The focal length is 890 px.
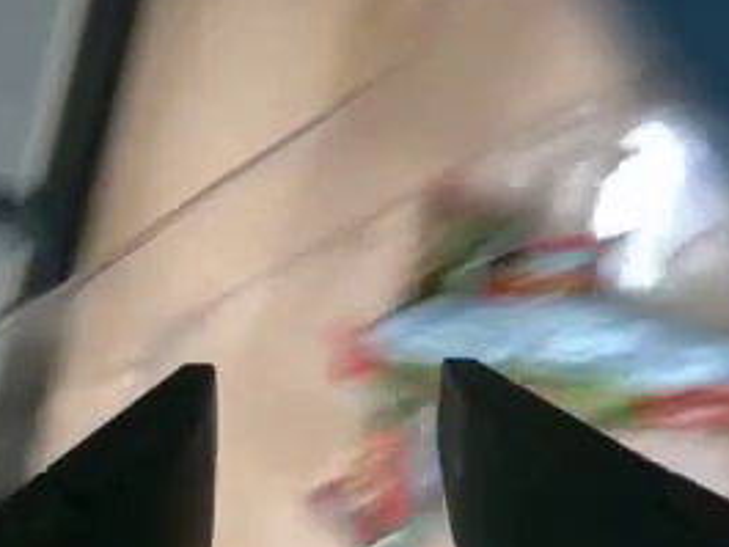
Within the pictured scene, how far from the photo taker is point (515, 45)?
0.965ft

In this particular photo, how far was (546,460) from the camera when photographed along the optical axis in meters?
0.080

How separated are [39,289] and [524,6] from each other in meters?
0.232

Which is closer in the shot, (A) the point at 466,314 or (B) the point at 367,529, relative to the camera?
(A) the point at 466,314

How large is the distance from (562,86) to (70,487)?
0.246 meters

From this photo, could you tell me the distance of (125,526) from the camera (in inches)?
2.52

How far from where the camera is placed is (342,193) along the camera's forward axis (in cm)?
32.5

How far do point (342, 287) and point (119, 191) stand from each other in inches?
4.53

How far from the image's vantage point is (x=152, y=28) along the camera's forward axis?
0.361 m

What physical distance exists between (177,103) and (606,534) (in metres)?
0.315

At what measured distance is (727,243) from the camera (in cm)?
26.7

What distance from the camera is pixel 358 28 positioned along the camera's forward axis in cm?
31.9

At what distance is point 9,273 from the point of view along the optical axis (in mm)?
381

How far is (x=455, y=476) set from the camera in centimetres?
10.1

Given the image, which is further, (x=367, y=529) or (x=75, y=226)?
(x=75, y=226)

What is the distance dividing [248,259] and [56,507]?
0.280 m

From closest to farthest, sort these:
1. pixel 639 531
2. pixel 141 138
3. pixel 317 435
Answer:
1. pixel 639 531
2. pixel 317 435
3. pixel 141 138

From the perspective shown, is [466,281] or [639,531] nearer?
[639,531]

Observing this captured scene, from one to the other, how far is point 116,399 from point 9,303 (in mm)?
66

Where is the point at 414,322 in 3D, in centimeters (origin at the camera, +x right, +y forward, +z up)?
(1.3, 25.7, -1.4)

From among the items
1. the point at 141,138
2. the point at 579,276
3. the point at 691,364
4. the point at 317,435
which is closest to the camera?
the point at 691,364

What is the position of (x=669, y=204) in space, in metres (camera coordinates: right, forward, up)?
(0.088, 0.274, 0.020)

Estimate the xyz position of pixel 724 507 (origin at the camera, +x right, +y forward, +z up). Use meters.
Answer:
(0.027, 0.073, -0.018)
